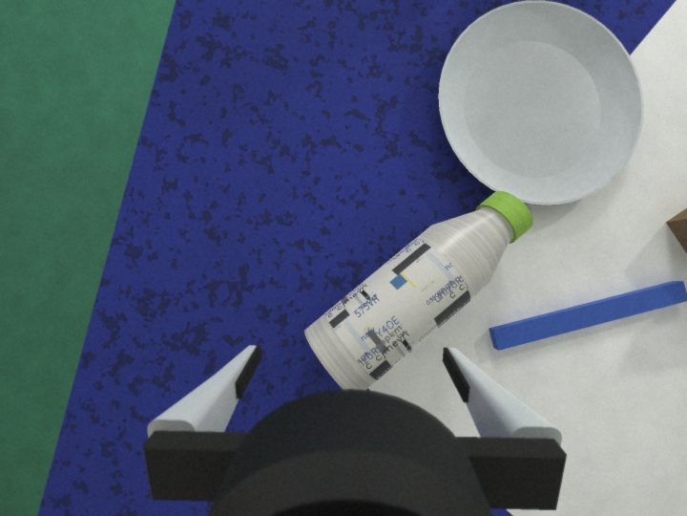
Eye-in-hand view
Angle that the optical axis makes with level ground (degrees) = 86 degrees
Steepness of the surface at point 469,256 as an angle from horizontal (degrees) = 1 degree
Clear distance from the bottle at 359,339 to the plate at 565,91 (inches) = 0.3 inches
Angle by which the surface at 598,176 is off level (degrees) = 29 degrees
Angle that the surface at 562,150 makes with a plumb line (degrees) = 90 degrees
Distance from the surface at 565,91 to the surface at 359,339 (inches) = 8.8 inches
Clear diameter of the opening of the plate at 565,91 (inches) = 5.4 inches
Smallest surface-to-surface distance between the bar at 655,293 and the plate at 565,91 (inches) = 2.7 inches
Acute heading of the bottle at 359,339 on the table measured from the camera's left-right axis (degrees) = 39 degrees
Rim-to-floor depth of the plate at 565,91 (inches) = 0.4 inches
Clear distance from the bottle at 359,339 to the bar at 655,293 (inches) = 1.3 inches
